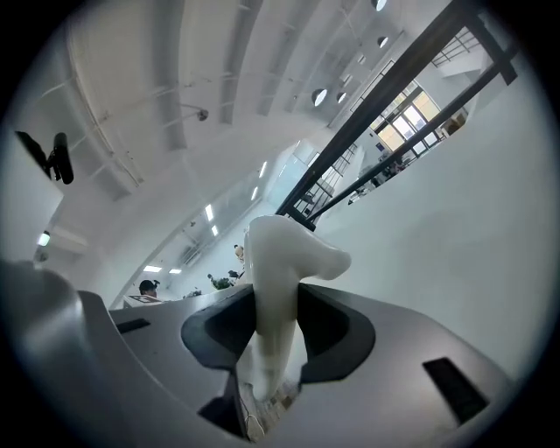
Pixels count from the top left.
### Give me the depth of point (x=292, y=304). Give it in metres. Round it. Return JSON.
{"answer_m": 0.1}

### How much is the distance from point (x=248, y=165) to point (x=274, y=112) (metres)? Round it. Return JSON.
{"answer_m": 2.9}

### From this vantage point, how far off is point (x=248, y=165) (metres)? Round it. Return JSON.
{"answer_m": 3.1}

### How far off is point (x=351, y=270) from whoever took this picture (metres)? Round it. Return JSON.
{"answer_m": 0.3}

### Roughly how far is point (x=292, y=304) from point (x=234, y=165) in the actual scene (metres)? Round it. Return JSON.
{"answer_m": 3.3}

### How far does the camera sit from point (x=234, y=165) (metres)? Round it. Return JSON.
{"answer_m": 2.9}

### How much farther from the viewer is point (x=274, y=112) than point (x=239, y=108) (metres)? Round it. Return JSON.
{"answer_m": 1.1}

